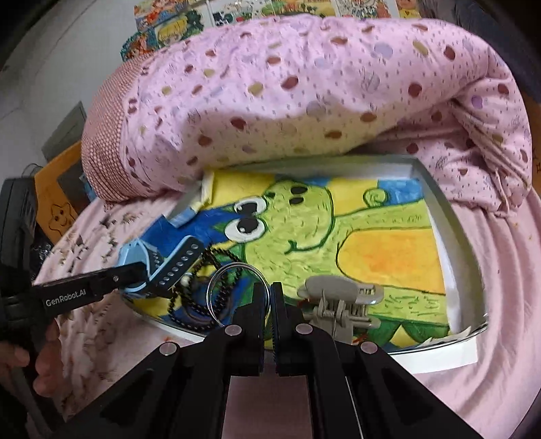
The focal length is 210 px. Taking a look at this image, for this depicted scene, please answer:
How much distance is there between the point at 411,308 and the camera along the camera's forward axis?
137mm

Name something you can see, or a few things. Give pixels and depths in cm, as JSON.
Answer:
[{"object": "white tray", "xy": [440, 216], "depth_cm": 18.3}]

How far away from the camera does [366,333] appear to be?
0.440ft

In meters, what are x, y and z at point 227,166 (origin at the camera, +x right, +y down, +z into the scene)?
(-0.066, -0.084, 0.316)

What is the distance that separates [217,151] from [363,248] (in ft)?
0.718

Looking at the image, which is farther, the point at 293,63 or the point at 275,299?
the point at 293,63

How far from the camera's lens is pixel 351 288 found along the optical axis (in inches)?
4.33

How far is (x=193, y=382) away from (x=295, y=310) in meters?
0.060

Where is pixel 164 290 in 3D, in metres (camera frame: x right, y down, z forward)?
(-0.091, 0.060, 0.155)

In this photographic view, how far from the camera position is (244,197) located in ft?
1.033

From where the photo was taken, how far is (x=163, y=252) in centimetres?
24.8

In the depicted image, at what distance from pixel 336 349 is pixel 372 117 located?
0.213m

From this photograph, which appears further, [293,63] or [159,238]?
[159,238]

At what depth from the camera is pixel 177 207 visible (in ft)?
0.959

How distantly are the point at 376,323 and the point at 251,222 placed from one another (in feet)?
0.639

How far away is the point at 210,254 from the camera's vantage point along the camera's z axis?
23.3 centimetres

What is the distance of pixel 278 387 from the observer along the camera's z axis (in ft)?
0.392

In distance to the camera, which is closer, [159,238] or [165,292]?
[165,292]
